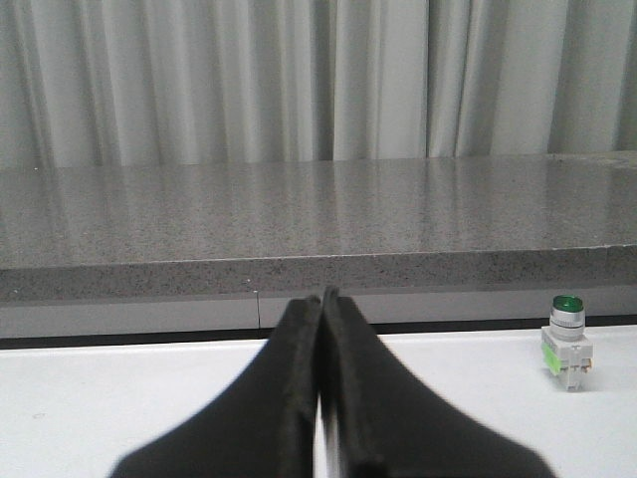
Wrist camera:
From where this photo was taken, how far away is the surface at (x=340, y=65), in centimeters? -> about 106.9 centimeters
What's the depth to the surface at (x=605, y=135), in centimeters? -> about 117.0 centimeters
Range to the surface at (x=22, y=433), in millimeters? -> about 408 millimeters
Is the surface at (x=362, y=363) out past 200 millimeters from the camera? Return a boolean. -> false
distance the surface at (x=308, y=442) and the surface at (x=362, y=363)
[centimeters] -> about 1.7 centimeters
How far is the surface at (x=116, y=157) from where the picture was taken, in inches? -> about 45.2 inches
